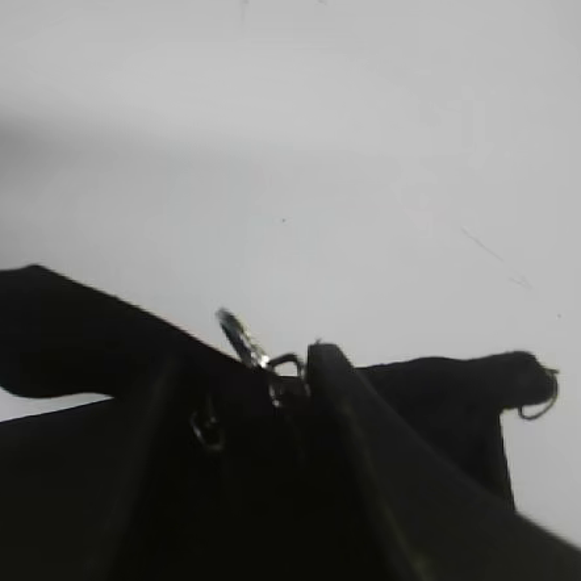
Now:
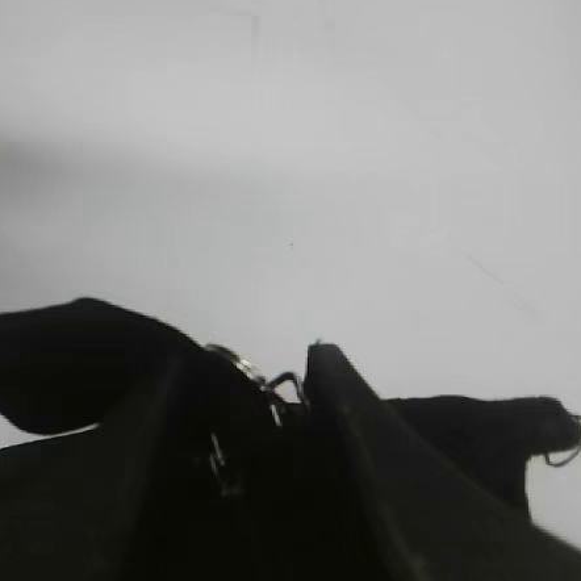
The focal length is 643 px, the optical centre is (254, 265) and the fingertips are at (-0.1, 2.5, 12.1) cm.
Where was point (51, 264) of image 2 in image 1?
[34, 237]
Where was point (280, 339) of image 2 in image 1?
[271, 310]
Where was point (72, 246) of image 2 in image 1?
[56, 219]
